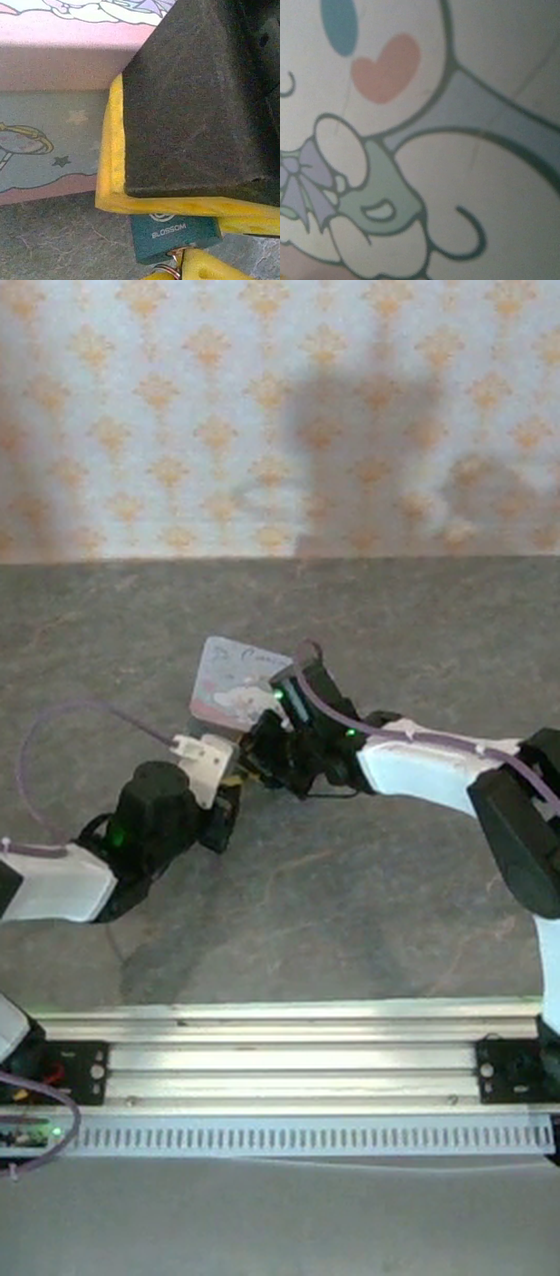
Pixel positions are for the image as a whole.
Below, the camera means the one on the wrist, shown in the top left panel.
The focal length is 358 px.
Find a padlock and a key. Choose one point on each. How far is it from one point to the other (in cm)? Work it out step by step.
Padlock: pixel (173, 235), depth ≈ 8.7 cm
Key: pixel (178, 259), depth ≈ 9.0 cm
Gap in the image plane ≈ 0.7 cm
Depth gap = 9.0 - 8.7 = 0.3 cm
Straight-line distance = √(gap in the image plane² + depth gap²) = √(0.7² + 0.3²) = 0.8 cm
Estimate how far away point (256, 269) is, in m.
0.160
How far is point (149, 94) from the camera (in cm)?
7.8
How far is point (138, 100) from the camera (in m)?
0.081
